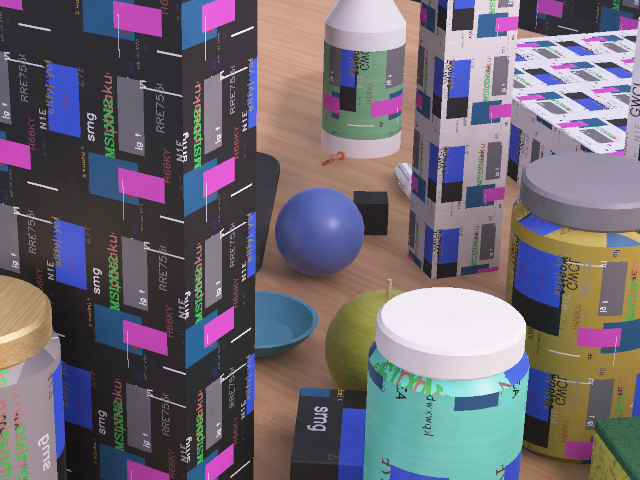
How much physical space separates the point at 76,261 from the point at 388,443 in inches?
6.21

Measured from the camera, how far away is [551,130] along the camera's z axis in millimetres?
1056

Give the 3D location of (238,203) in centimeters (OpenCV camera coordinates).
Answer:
(-3.5, -1.6, 64.1)

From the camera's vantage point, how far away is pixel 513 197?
1.090 m

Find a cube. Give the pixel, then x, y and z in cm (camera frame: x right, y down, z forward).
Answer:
(373,211), at (3.6, -1.9, 101.2)

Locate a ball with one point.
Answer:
(319,231)

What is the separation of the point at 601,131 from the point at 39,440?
21.39 inches

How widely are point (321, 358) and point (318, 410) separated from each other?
0.328ft

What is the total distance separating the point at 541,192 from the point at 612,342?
0.081m

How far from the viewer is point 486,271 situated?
967 mm

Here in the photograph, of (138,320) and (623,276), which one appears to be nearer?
(138,320)

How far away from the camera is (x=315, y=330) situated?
88.5 cm

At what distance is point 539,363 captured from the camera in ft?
2.417

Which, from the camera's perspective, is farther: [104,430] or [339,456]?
[339,456]

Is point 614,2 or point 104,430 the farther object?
point 614,2

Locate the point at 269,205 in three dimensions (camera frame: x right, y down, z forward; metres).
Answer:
(-0.035, -0.024, 1.038)

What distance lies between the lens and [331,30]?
3.710 ft

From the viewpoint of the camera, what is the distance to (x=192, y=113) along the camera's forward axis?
594 mm

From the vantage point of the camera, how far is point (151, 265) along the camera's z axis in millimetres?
623
